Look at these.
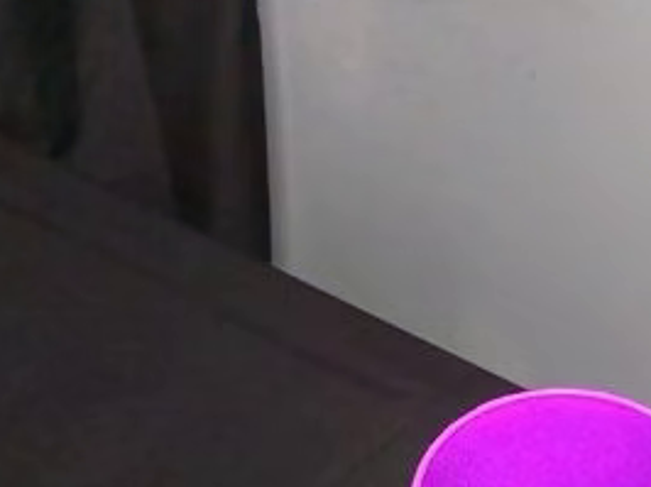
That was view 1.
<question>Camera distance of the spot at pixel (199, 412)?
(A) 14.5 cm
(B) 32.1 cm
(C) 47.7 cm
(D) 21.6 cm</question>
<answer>C</answer>
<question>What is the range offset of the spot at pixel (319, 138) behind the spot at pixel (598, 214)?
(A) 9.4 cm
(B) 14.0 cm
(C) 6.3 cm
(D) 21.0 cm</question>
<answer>D</answer>
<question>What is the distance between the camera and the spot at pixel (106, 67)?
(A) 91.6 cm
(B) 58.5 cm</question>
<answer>A</answer>
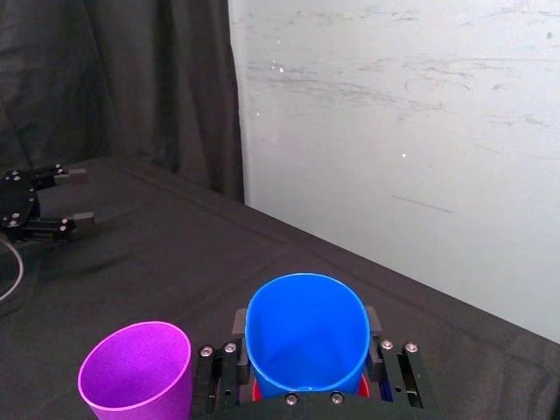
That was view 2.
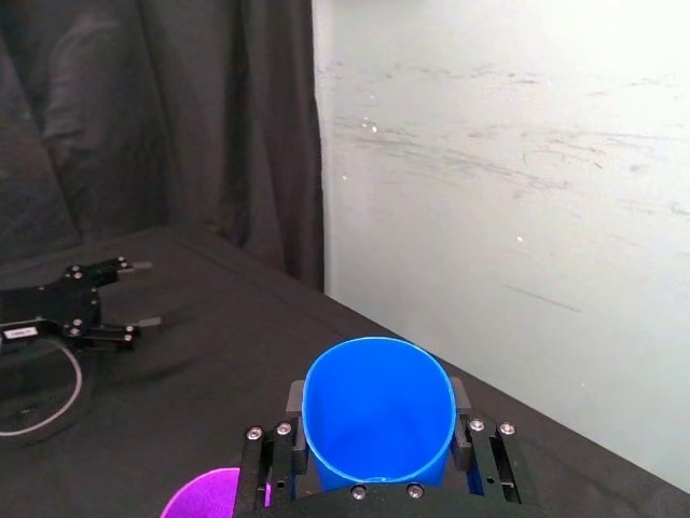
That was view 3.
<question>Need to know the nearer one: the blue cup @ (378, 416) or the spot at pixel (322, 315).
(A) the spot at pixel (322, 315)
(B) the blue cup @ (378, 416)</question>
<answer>B</answer>
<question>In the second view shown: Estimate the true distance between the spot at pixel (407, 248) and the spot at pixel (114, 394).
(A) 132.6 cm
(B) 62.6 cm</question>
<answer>B</answer>
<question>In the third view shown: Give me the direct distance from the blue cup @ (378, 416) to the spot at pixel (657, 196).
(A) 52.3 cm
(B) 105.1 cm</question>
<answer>A</answer>
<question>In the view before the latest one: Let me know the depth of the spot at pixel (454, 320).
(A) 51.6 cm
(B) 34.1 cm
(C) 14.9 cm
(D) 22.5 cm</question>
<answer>B</answer>
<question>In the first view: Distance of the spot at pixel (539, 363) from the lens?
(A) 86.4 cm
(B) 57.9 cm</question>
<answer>A</answer>
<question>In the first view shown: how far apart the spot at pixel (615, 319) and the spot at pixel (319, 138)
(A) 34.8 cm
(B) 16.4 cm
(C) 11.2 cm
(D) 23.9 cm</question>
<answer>A</answer>
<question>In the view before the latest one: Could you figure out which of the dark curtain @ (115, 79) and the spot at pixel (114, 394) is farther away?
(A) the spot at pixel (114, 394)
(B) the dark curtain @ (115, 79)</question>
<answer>B</answer>
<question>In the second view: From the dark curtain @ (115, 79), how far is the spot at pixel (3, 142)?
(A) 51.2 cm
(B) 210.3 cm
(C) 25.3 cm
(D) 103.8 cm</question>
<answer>C</answer>
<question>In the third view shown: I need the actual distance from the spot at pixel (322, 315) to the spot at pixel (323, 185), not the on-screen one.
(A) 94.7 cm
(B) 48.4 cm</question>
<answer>B</answer>
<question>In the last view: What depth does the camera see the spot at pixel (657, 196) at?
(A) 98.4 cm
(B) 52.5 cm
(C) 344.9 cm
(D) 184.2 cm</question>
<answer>B</answer>
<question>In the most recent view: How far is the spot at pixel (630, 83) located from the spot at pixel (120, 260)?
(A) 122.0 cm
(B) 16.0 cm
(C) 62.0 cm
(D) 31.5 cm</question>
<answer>C</answer>
